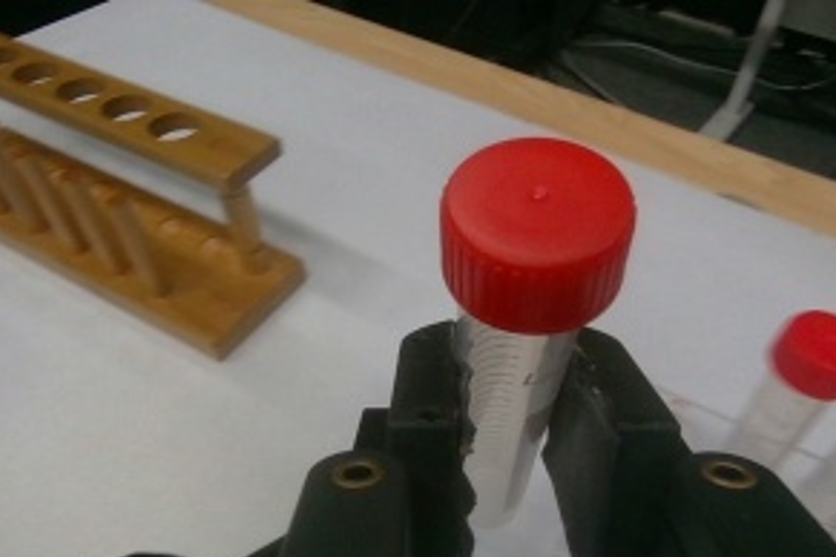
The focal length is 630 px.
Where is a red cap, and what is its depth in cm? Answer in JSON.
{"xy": [535, 199], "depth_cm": 6.3}
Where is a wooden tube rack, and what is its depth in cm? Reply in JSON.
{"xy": [188, 268], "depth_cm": 31.8}
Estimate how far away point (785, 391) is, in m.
0.16
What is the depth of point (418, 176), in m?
0.40
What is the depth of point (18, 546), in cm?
23.7
